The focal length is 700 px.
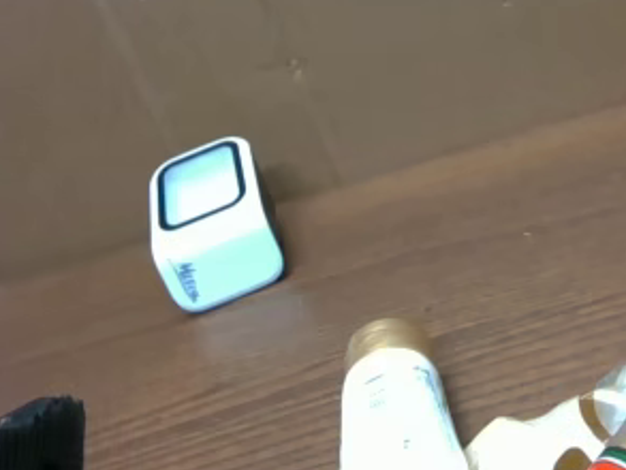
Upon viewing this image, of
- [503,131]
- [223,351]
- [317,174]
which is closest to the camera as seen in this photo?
[223,351]

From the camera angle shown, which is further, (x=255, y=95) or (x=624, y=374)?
(x=255, y=95)

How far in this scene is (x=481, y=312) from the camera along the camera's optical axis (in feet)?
1.351

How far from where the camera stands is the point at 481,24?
0.560 meters

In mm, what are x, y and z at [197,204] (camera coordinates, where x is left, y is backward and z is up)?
(87, -561, 25)

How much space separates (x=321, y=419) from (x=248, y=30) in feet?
1.173

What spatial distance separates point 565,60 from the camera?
1.838 feet

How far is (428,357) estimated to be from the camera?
1.127 feet

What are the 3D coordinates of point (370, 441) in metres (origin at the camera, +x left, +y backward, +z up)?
(-0.026, -0.305, -0.088)

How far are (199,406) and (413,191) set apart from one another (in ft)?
0.828

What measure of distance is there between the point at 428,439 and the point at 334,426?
10.1 centimetres

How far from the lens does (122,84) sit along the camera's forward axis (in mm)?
663

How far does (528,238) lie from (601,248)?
55 mm

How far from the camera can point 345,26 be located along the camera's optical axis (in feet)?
1.926

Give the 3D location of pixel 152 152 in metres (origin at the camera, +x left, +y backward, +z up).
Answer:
(0.151, -0.695, 0.081)

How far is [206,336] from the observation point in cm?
52.8

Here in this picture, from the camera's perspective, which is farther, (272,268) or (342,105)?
(342,105)

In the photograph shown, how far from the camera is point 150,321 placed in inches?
23.01

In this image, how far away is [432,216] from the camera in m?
0.539

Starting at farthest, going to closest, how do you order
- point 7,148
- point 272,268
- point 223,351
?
point 7,148, point 272,268, point 223,351

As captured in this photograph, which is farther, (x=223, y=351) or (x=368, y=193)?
(x=368, y=193)

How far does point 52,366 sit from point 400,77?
14.49 inches

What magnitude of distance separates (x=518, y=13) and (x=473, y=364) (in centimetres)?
31.8
